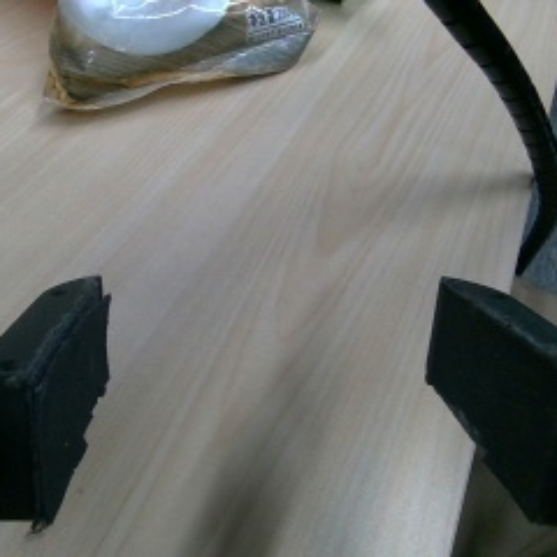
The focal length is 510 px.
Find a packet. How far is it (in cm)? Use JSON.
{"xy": [133, 47], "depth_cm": 22.1}
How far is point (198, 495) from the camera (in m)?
0.141
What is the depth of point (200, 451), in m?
0.148
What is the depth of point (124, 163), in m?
0.213
